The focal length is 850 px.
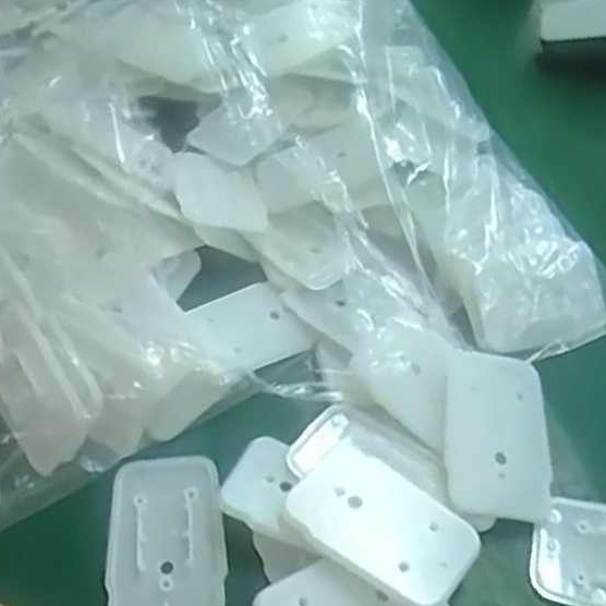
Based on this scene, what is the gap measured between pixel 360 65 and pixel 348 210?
91mm

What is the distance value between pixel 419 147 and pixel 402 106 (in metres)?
0.035

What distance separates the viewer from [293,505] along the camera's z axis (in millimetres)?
321

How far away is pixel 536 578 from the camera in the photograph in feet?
1.069

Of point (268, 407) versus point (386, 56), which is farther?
point (386, 56)

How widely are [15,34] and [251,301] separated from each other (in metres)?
0.218

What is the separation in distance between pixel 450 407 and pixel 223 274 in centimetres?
12.8

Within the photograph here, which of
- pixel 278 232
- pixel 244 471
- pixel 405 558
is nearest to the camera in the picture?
pixel 405 558

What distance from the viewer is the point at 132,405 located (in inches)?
13.86

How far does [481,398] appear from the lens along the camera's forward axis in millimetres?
351

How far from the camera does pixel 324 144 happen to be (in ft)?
1.411

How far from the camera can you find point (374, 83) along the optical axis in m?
0.441

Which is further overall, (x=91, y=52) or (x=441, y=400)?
(x=91, y=52)

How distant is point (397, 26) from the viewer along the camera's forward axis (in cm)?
46.8

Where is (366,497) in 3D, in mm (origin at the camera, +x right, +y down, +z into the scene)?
(24, 74, 325)

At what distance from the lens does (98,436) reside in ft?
1.146

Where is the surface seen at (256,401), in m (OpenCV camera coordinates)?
(-0.020, 0.042, 0.361)

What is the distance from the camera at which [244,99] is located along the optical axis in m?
0.441

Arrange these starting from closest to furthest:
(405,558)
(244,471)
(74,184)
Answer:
(405,558), (244,471), (74,184)

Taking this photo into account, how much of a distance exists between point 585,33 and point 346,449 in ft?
1.020

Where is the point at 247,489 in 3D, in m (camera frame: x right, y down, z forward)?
(-0.021, 0.073, 0.333)

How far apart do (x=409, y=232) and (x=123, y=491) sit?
17.1cm
